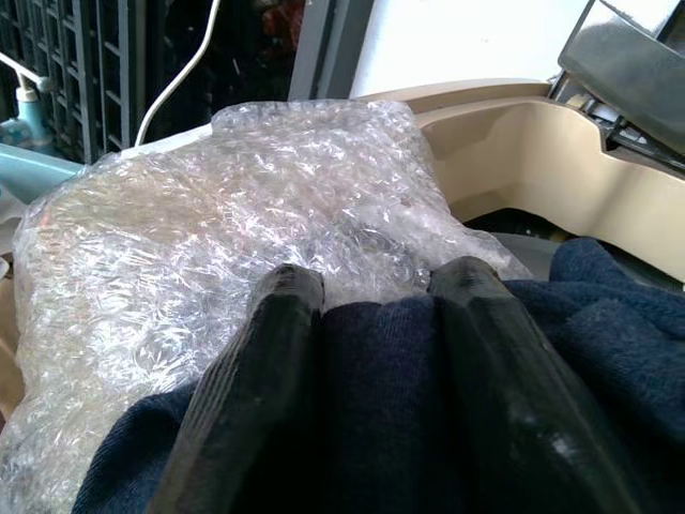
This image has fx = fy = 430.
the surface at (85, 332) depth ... 11.1 centimetres
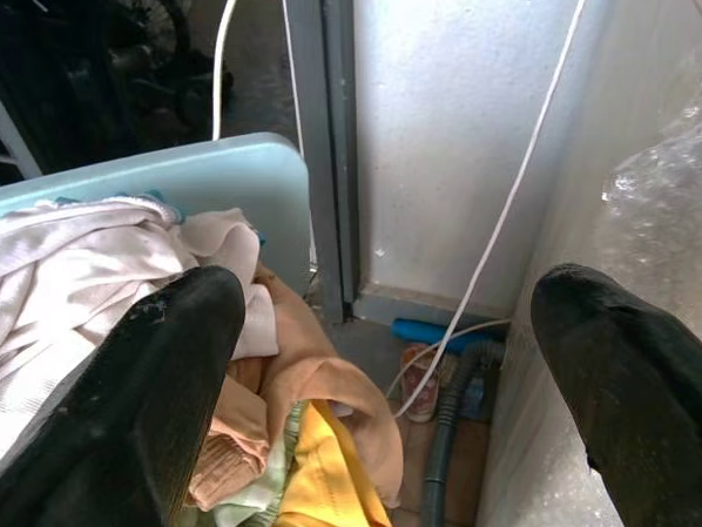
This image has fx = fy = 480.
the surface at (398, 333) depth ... 101.0 centimetres
